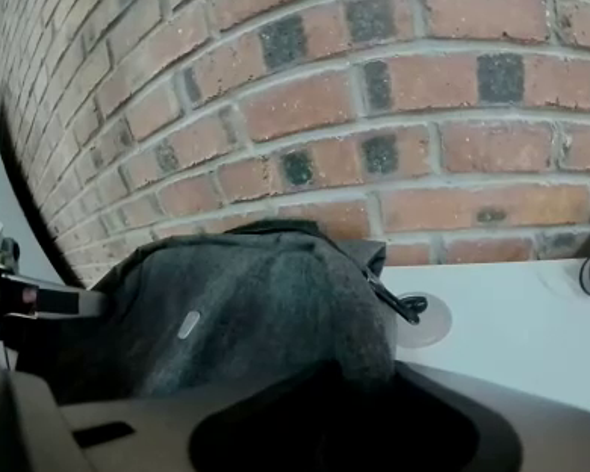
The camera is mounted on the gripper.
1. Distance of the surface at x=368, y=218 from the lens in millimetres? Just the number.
231
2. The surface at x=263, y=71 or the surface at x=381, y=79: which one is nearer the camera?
surface at x=381, y=79
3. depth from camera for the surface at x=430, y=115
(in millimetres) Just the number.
159
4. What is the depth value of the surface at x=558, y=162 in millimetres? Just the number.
119
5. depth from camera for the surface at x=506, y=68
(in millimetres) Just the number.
111
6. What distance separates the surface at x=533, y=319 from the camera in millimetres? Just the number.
112
